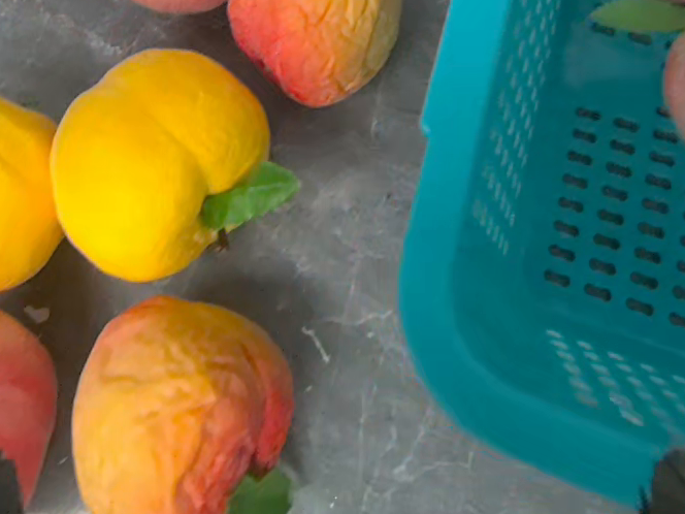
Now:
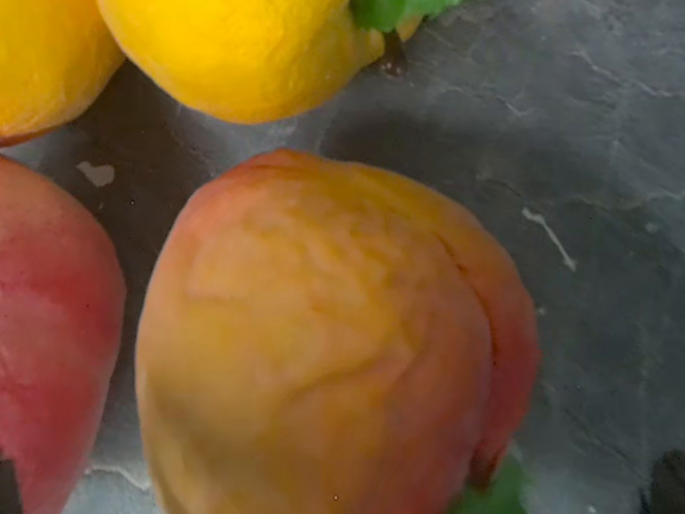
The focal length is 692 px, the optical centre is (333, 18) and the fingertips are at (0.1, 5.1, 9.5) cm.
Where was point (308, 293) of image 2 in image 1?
[167, 371]
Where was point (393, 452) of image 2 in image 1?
[206, 450]
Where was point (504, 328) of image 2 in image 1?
[271, 389]
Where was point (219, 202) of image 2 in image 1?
[122, 327]
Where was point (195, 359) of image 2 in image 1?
[105, 410]
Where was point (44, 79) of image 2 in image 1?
[20, 259]
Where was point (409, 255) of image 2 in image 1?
[220, 350]
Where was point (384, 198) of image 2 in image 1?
[212, 321]
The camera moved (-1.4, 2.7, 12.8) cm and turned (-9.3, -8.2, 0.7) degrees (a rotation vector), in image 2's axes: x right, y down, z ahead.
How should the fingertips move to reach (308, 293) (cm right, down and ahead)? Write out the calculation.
Same point in image 1: (167, 371)
Lens distortion: small, but non-square pixels can throw off triangulation
Depth ≈ 10.3 cm
Right of the camera ≈ -0.4 cm
Down from the camera ≈ 3.8 cm
From the fingertips = (right, down, depth) - fingertips = (-0.4, 3.8, 10.3) - (0.1, 5.1, 9.5) = (-0.5, -1.3, 0.8) cm
If I closed now, would that point be between the fingertips? maybe
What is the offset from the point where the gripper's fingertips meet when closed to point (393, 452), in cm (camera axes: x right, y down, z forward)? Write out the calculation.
Same point in image 1: (206, 450)
Lens distortion: small, but non-square pixels can throw off triangulation
Depth ≈ 9.6 cm
Right of the camera ≈ 0.8 cm
Down from the camera ≈ 5.6 cm
From the fingertips = (right, down, depth) - fingertips = (0.8, 5.6, 9.6) - (0.1, 5.1, 9.5) = (0.7, 0.5, 0.1) cm
If I closed now, would that point be between the fingertips? yes
